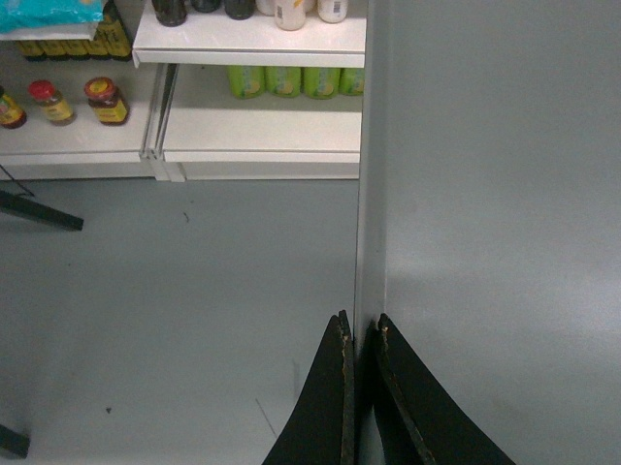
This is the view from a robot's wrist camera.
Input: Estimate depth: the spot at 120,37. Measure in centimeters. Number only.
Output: 101.2
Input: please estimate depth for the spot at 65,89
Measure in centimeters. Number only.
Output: 102.6
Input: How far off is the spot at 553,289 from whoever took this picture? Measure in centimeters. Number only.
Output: 10.8
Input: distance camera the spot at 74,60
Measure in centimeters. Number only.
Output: 108.1
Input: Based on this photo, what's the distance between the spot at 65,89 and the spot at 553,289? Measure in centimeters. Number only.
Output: 124.0
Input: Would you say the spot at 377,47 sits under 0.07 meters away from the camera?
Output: No
